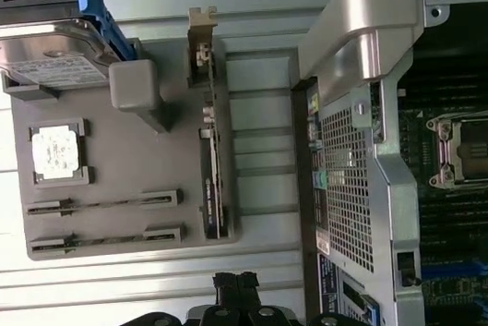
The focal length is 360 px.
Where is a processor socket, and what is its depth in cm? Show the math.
Position in the image: (474, 141)
Opposite edges: (469, 115), (472, 187)
Size in the image = √((472 − 469)² + (187 − 115)²) = 72 px
Real size ≈ 7.1 cm
Distance from the camera = focal length × real size / size in the image = 360 × 7.1 / 72 = 35.5 cm
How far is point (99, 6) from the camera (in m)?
0.22
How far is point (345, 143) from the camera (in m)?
0.26
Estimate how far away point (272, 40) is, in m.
0.37
